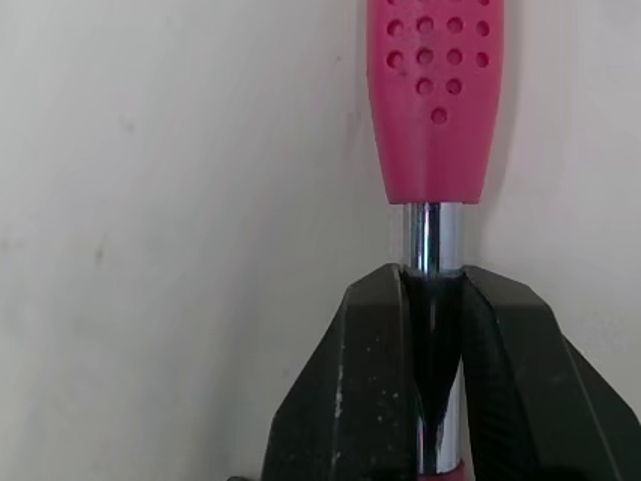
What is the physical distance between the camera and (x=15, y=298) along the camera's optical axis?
0.12m

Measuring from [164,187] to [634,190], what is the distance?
0.08m

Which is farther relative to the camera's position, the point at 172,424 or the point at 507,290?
the point at 172,424

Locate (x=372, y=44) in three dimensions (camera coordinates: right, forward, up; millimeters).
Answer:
(9, 95, 32)

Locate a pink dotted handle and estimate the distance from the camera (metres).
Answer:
(437, 24), 0.089 metres

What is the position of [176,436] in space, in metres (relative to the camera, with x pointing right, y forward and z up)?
(-0.026, 0.112, -0.036)

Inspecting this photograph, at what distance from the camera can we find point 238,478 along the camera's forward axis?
10.9cm

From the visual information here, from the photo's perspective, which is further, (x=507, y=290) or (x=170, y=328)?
(x=170, y=328)

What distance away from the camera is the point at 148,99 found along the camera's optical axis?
110mm

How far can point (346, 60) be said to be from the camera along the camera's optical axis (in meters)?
0.10

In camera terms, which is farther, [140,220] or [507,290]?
[140,220]

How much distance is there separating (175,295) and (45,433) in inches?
1.43

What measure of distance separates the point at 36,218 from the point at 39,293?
0.01 meters

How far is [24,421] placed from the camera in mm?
117

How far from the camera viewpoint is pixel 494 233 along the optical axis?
0.10 metres

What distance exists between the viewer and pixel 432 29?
0.09 m

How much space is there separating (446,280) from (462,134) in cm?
2.3

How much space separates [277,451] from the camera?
0.206 feet
